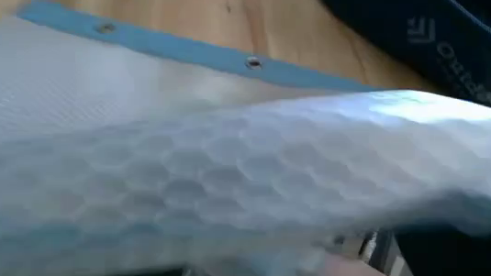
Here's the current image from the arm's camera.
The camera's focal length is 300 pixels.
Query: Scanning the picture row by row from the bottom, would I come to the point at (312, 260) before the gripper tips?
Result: yes
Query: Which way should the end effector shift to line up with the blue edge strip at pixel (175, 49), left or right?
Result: left
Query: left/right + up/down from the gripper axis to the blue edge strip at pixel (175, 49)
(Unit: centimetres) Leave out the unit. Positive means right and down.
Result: [-7.6, -5.2]
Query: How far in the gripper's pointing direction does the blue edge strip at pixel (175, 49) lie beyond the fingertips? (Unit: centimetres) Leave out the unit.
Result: 13.0
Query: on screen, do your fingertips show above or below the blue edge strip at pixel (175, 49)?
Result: below
